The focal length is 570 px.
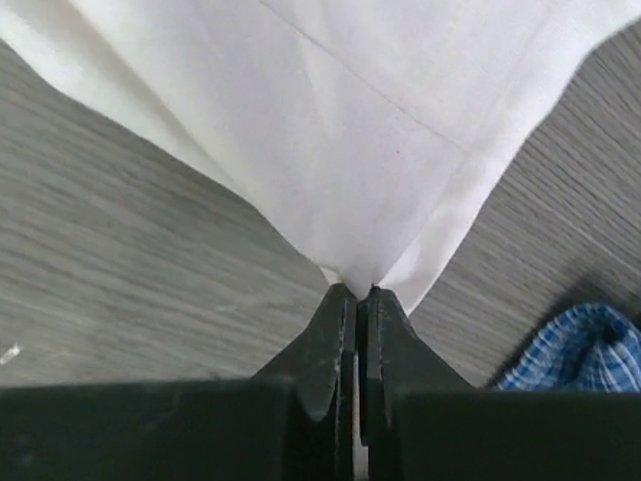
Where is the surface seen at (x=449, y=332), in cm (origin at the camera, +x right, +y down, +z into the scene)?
(4.8, 3.4, 20.6)

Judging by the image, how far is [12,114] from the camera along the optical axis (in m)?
0.136

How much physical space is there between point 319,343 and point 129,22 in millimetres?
82

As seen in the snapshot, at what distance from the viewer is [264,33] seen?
0.454 feet

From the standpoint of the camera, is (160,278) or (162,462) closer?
(162,462)

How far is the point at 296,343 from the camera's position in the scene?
0.333 feet

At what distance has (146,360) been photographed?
18.4 cm

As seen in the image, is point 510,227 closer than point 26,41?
No

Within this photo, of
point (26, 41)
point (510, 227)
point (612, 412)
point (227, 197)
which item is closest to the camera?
point (612, 412)

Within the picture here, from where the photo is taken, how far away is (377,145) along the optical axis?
159mm

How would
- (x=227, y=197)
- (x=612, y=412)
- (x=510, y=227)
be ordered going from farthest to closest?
(x=510, y=227), (x=227, y=197), (x=612, y=412)

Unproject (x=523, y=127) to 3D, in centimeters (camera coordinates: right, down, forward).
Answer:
(6.0, -3.3, 16.2)

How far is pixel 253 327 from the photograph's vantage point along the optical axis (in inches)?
7.31

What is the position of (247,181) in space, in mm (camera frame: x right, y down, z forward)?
(-20, -16, 156)

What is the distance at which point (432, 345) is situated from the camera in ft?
0.684

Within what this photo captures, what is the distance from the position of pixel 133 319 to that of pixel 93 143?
5.7cm

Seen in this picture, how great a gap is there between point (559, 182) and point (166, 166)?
0.121m

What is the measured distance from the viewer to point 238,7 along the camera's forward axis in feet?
0.438

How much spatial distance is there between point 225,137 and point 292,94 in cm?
2.1

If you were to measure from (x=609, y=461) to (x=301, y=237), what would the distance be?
0.465 feet

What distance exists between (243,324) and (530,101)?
11.1 centimetres

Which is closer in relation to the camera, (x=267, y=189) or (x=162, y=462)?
(x=162, y=462)

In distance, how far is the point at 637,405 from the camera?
0.032 m
